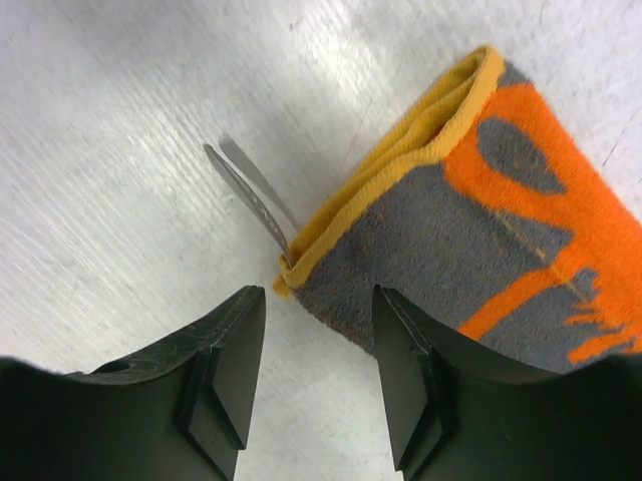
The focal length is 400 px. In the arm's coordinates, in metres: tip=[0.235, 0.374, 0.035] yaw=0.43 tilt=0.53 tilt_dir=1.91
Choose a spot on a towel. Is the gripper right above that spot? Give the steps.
Towel: at (475, 212)
Where the gripper would land: (309, 271)
Gap right in the picture ≈ 0.068 m
Gap up in the picture ≈ 0.025 m
Picture right, in the arm's axes = (cos(yaw), sin(yaw)) = (cos(0.43), sin(0.43)) = (0.909, 0.417)
Picture up, in the arm's axes = (-sin(yaw), cos(yaw)) = (-0.417, 0.909)
Move = gap right × picture right + gap up × picture up = 0.068 × (0.909, 0.417) + 0.025 × (-0.417, 0.909) = (0.051, 0.051) m
New position = tip + move = (0.235, 0.374) + (0.051, 0.051) = (0.286, 0.425) m
Length of the move = √(0.051² + 0.051²) = 0.072 m
Lined up (within 0.02 m)? 0.072 ≥ 0.02, so no
